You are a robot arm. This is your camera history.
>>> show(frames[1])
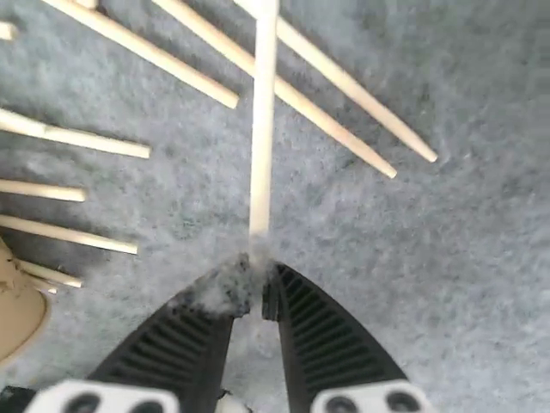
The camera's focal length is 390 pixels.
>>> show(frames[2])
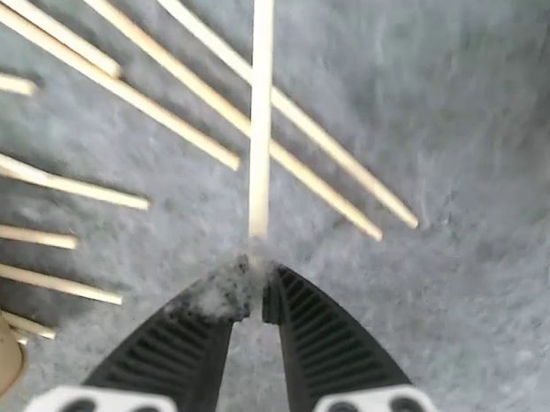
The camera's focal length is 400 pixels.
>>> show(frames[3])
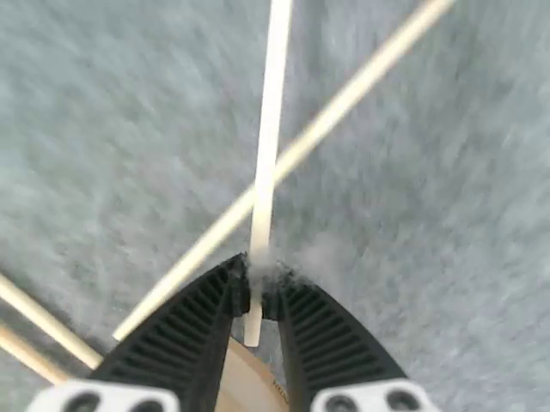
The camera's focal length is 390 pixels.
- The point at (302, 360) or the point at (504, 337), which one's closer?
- the point at (302, 360)
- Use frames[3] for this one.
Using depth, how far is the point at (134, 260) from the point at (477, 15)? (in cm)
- 16.3 centimeters
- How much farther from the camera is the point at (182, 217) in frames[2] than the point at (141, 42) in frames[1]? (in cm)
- 4.2 centimeters
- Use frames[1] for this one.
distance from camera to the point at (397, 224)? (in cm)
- 18.4 centimeters
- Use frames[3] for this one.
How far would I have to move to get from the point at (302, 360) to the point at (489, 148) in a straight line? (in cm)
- 12.8 centimeters
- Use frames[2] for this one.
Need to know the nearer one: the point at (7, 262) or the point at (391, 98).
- the point at (391, 98)
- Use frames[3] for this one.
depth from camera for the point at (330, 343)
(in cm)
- 9.3 centimeters
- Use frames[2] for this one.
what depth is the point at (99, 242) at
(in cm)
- 19.3 centimeters
